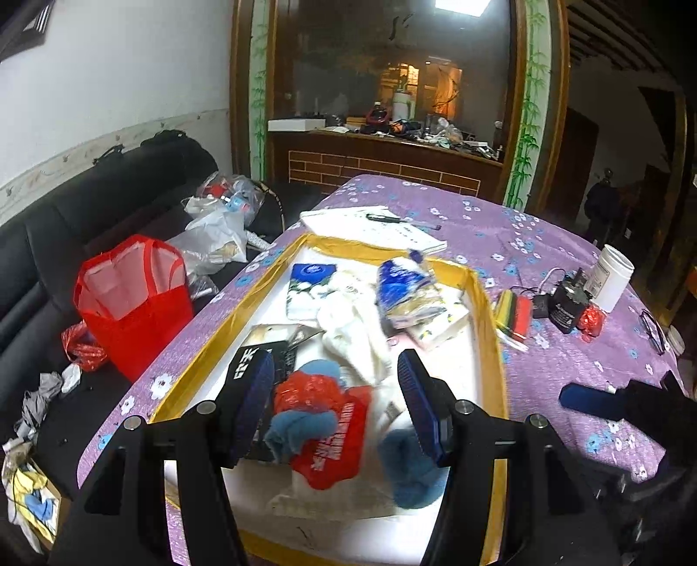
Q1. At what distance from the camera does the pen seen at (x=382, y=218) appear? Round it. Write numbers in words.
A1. Nineteen inches.

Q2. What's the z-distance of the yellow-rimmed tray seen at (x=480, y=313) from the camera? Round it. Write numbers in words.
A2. Ten inches.

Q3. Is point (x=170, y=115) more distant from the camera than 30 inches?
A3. Yes.

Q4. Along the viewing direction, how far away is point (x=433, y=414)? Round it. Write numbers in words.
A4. Three inches.

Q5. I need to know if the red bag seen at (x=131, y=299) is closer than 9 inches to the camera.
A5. No.

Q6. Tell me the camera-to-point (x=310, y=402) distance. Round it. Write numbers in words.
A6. Five inches.

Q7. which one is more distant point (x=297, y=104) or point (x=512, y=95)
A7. Point (x=297, y=104).

